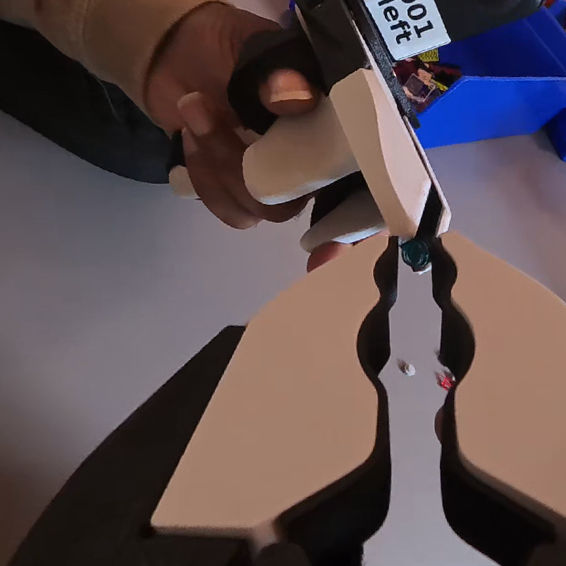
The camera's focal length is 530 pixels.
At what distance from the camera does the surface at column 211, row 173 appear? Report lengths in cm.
23.8 cm
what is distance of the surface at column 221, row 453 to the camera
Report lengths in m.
0.077 m
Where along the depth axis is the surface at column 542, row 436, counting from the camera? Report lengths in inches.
2.7 in
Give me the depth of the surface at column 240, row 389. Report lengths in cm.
8.6 cm
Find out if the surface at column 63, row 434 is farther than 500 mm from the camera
no
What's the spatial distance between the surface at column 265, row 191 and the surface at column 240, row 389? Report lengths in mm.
104 mm
